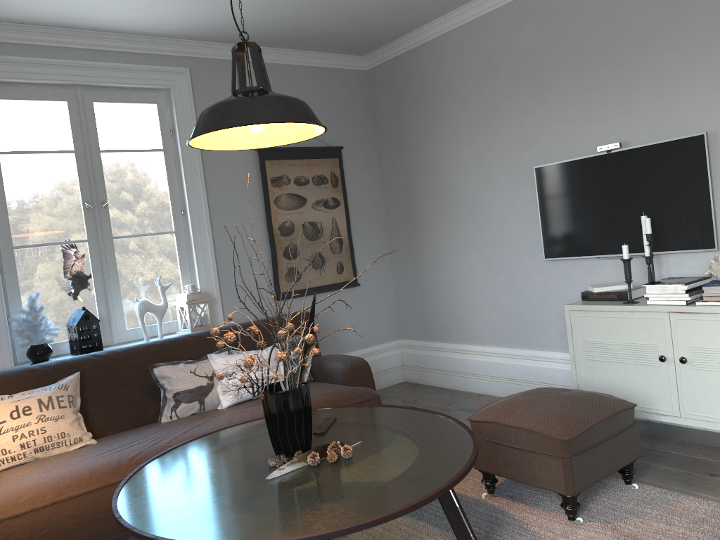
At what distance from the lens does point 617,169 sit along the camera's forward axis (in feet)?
11.7

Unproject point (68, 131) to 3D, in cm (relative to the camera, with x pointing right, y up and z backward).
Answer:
(-181, 84, -387)

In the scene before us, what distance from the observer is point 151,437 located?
2.96 m

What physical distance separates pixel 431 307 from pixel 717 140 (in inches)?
95.3

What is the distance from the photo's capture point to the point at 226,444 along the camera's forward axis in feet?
8.43

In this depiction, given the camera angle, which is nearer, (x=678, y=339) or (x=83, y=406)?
(x=678, y=339)

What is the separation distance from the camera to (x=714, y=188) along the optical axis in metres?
3.20

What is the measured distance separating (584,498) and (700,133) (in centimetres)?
191

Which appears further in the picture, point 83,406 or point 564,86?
point 564,86

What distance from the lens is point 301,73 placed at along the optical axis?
15.9 ft

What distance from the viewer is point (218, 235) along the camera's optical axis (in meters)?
4.39

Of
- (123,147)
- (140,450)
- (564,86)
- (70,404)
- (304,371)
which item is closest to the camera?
(304,371)

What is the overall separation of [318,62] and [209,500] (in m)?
3.76

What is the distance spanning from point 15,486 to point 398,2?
11.2ft

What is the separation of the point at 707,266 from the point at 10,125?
3.99 metres

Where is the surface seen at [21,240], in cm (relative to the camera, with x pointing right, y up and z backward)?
(-200, 15, -368)

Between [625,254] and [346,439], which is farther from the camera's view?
[625,254]

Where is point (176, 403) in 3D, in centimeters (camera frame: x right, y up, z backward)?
(-97, -73, -330)

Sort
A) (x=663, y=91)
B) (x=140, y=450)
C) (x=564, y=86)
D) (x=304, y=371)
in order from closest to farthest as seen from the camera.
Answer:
(x=304, y=371) < (x=140, y=450) < (x=663, y=91) < (x=564, y=86)

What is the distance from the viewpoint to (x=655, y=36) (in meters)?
3.34

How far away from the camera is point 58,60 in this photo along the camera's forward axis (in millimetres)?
3770

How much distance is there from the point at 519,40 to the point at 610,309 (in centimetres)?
189

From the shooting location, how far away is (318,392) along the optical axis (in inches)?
136
